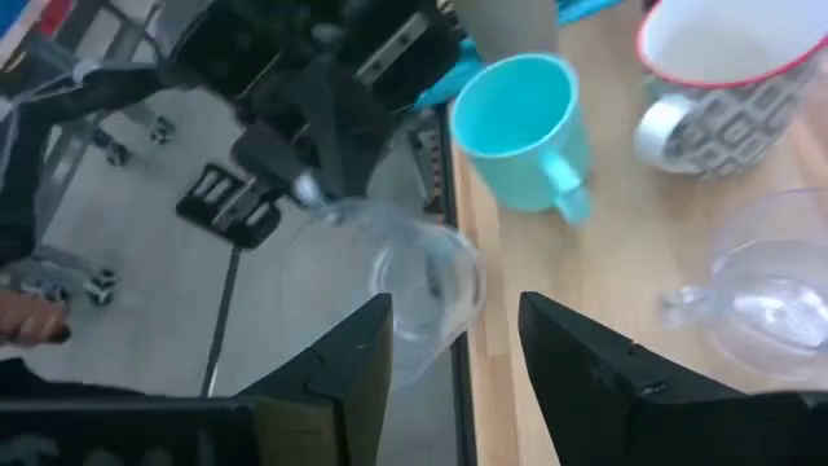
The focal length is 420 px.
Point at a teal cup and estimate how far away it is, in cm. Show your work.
Position in the image: (519, 131)
Opposite edges: (506, 58), (533, 211)
Apparent span = √((533 − 506)² + (211 − 58)²) = 155 px
Actual span ≈ 10.9 cm
Distance from the camera = focal length × actual span / apparent span = 420 × 10.9 / 155 = 29.5 cm
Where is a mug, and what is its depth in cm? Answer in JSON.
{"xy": [729, 52], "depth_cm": 23.3}
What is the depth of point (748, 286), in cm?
24.7
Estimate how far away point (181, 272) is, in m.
2.295
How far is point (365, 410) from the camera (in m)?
0.074
